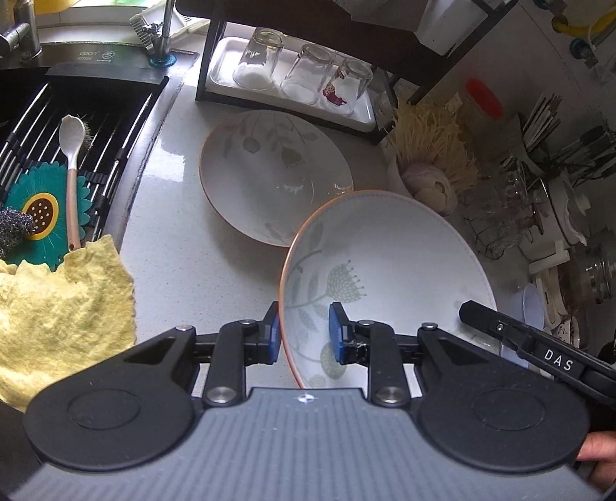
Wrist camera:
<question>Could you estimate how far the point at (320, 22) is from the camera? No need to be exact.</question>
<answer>It's 31 cm away.</answer>
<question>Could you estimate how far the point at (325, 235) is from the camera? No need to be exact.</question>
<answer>It's 18 cm away.</answer>
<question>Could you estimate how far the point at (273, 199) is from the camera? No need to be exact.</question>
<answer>It's 33 cm away.</answer>
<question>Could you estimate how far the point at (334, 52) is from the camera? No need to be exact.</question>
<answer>It's 36 cm away.</answer>
